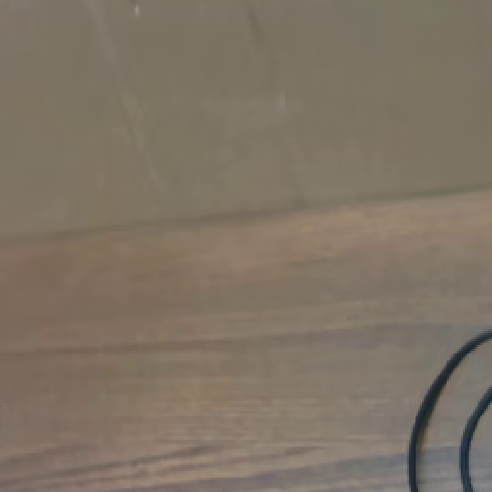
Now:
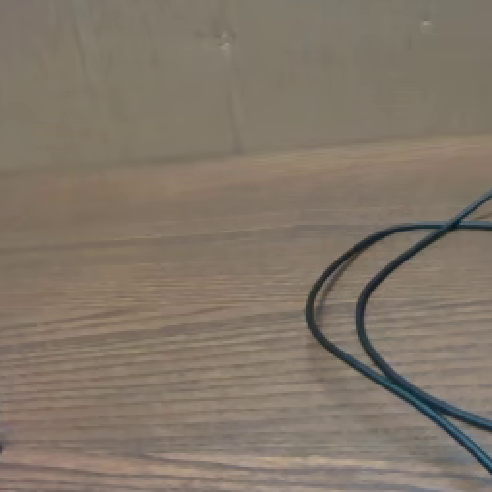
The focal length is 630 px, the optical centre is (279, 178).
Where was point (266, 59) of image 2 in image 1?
[325, 116]
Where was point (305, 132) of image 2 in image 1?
[371, 187]
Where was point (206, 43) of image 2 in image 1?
[258, 104]
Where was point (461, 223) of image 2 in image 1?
out of view
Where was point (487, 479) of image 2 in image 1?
out of view
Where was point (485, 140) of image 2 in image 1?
out of view
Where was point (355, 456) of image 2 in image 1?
out of view
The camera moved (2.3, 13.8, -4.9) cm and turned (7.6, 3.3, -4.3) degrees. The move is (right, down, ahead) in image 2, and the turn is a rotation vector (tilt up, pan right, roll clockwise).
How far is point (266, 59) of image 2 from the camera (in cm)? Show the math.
Match in image 1: (325, 116)
Lens distortion: small
Without the rotation = (325, 116) rotated by (-7.6, -3.3, 4.3) degrees = (290, 202)
Parallax in y = 202 - 59 = 143 px
Pixels from centre = 202 - 178 = 24 px
Depth = (focal length × move down - pixels from centre × move ahead) / parallax = (630 × 13.8 - 24 × (-4.9)) / 143 = (8694 - (-117.6)) / 143 = 8811.6 / 143 = 61.6 cm
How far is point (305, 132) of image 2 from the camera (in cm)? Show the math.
Match in image 1: (371, 187)
Lens distortion: small
Without the rotation = (371, 187) rotated by (-7.6, -3.3, 4.3) degrees = (331, 276)
Parallax in y = 276 - 132 = 144 px
Pixels from centre = 276 - 178 = 98 px
Depth = (focal length × move down - pixels from centre × move ahead) / parallax = (630 × 13.8 - 98 × (-4.9)) / 144 = (8694 - (-480.2)) / 144 = 9174.2 / 144 = 63.7 cm
